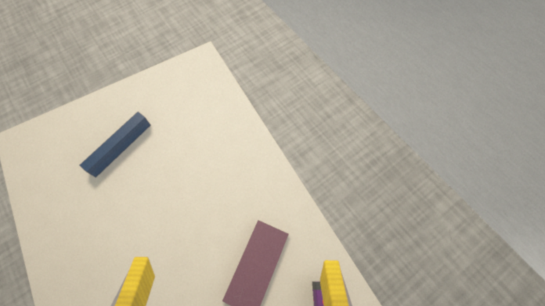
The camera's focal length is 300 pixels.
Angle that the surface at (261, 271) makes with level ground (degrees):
0°
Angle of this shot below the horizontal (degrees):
68°
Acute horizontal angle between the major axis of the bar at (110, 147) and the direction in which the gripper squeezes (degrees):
52°
